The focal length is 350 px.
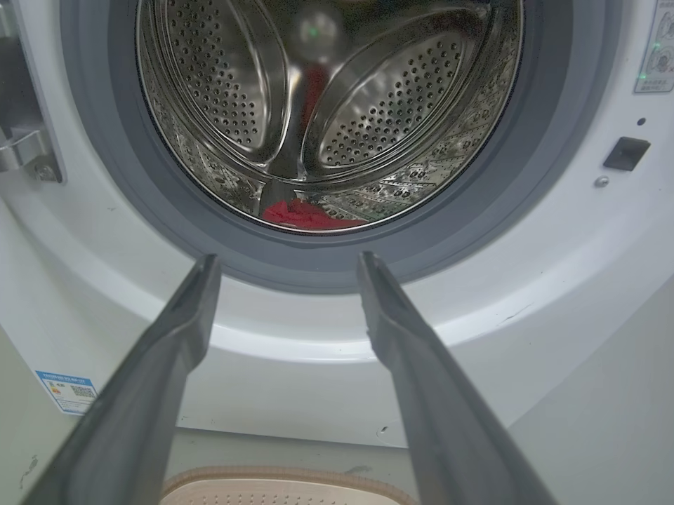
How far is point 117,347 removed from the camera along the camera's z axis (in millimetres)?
344

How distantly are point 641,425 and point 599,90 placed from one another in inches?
28.16

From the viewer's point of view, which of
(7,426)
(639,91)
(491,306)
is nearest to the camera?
(639,91)

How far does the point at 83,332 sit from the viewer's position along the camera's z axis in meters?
0.326

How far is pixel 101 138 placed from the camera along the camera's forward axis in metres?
0.222

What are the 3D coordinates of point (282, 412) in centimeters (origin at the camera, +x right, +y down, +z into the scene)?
(-7.0, 20.4, 44.0)

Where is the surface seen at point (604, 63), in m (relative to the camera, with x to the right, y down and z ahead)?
(0.159, -0.113, 0.214)

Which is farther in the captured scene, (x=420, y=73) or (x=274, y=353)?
(x=420, y=73)

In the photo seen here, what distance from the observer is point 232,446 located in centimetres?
48.9

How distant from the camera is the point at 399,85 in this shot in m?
0.588

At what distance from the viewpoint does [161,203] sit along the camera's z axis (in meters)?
0.260

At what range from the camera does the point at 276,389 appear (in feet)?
1.322

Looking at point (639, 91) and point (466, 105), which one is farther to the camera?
point (466, 105)

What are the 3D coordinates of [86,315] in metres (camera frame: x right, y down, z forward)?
(-0.244, 0.063, 0.310)

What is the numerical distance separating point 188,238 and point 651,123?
34.4 centimetres

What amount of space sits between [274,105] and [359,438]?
0.543m

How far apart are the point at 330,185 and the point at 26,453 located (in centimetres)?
63.3

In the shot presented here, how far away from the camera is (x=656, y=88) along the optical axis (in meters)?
0.225

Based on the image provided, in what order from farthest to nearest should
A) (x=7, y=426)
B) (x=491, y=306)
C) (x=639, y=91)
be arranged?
(x=7, y=426) > (x=491, y=306) > (x=639, y=91)

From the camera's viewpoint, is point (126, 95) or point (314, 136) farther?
point (314, 136)

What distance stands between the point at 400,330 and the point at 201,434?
525 mm

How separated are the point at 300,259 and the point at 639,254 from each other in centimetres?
27.3

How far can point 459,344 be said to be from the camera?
0.351 metres
